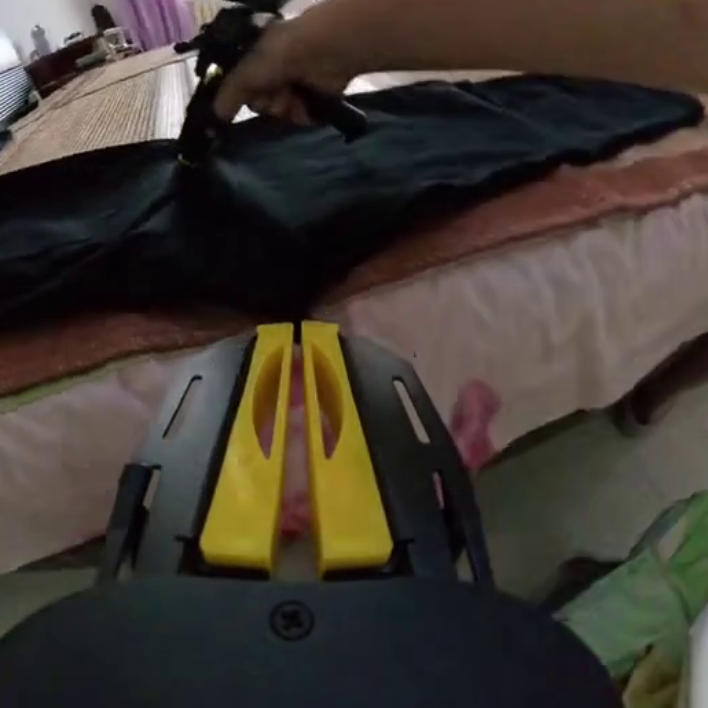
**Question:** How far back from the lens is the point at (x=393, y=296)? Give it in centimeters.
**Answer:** 37.8 cm

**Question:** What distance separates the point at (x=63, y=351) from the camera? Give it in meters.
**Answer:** 0.333 m

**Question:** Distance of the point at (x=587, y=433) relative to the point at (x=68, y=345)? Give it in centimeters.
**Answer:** 156.3 cm

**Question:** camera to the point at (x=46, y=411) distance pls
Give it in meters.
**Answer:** 0.316 m

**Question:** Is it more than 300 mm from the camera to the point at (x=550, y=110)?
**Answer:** Yes

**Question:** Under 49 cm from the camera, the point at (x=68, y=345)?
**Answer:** Yes

